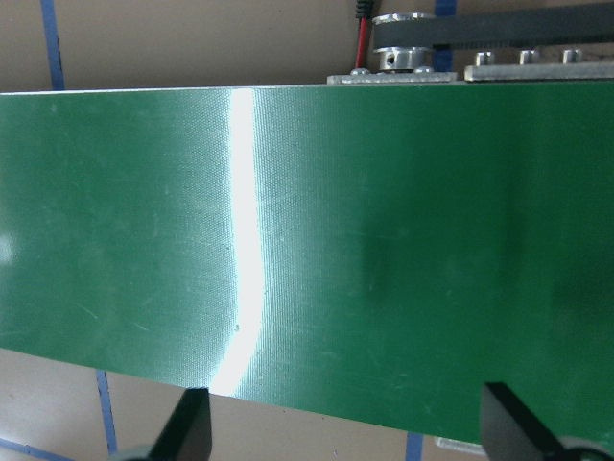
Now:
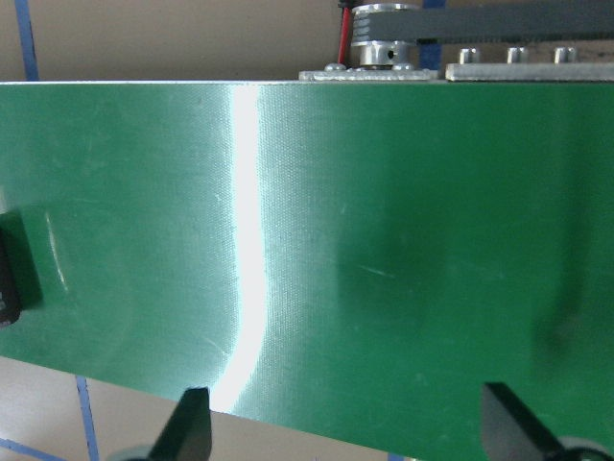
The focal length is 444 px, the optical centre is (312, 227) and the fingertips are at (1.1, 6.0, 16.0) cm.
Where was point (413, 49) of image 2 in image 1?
[429, 54]
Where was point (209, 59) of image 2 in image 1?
[231, 67]
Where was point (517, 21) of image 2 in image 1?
[527, 27]
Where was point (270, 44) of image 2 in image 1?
[290, 53]
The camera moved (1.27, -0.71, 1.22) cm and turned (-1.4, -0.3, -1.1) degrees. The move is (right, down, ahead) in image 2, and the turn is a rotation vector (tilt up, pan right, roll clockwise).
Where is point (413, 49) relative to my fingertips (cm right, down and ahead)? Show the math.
Same point in image 1: (429, 54)
Lens distortion: small
Without the rotation = (429, 54) rotated by (1.4, 0.3, 1.1) degrees = (436, 43)
Shift in x = 436 - 413 = 23 px
Pixels from centre = 436 - 312 = 124 px
Depth = (focal length * move right - pixels from centre * move ahead) / shift = (444 * 1.27 - 124 * 1.22) / 23 = (563.88 - 151.28) / 23 = 412.6 / 23 = 17.9 cm
Right of the camera = (x - centre x) * depth / focal length = (413 - 312) * 17.9 / 444 = 4.1 cm
Down from the camera = (y - centre y) * depth / focal length = (49 - 227) * 17.9 / 444 = -7.2 cm
Offset = (right, down, depth) - fingertips = (4.1, -7.2, 17.9) - (1.1, 6.0, 16.0) = (3.0, -13.2, 1.9) cm
Between the fingers? no
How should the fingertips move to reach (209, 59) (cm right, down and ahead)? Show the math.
Same point in image 1: (231, 67)
Lens distortion: small
Without the rotation = (231, 67) rotated by (1.4, 0.3, 1.1) degrees = (236, 53)
Shift in x = 236 - 209 = 27 px
Pixels from centre = 236 - 312 = -76 px
Depth = (focal length * move right - pixels from centre * move ahead) / shift = (444 * 1.27 - (-76) * 1.22) / 27 = (563.88 - (-92.72)) / 27 = 656.6 / 27 = 24.3 cm
Right of the camera = (x - centre x) * depth / focal length = (209 - 312) * 24.3 / 444 = -5.6 cm
Down from the camera = (y - centre y) * depth / focal length = (59 - 227) * 24.3 / 444 = -9.2 cm
Offset = (right, down, depth) - fingertips = (-5.6, -9.2, 24.3) - (1.1, 6.0, 16.0) = (-6.7, -15.2, 8.3) cm
Between the fingers? no
